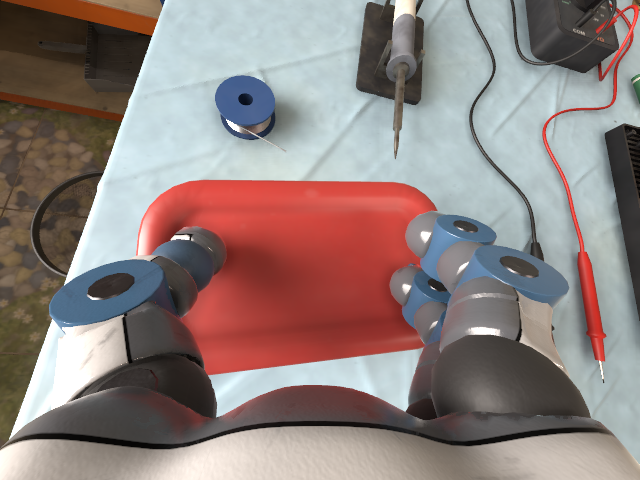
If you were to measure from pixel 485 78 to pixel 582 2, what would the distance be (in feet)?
0.512

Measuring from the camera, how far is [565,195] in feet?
0.844

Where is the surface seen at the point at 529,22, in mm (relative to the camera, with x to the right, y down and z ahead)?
(276, -287, 310)

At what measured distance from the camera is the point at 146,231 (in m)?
0.115

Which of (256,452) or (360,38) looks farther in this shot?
(360,38)

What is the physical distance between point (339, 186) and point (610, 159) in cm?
36.5

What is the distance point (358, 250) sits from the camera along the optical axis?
0.444 feet

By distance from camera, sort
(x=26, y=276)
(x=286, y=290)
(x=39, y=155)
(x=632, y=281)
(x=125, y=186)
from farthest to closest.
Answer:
(x=39, y=155), (x=26, y=276), (x=632, y=281), (x=125, y=186), (x=286, y=290)

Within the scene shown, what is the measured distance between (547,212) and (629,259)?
3.94 inches

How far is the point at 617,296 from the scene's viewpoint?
238 mm

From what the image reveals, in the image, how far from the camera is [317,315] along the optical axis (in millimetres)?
124

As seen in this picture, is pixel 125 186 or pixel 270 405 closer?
pixel 270 405

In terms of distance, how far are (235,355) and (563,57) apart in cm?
48.1

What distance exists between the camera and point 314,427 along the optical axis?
2.9 cm

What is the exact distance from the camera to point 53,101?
0.762 meters

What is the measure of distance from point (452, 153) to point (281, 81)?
187 mm

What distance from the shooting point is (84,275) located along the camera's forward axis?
7.2 centimetres

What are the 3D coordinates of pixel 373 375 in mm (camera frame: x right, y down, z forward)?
(41, 105, 182)

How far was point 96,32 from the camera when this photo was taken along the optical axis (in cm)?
82.4

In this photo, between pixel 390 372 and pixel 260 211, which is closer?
pixel 260 211

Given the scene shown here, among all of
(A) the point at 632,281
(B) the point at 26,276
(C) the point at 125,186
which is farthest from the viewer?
(B) the point at 26,276

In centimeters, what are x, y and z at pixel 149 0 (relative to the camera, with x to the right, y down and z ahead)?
(-35.8, -50.4, 49.4)

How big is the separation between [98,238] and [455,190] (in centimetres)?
30.8
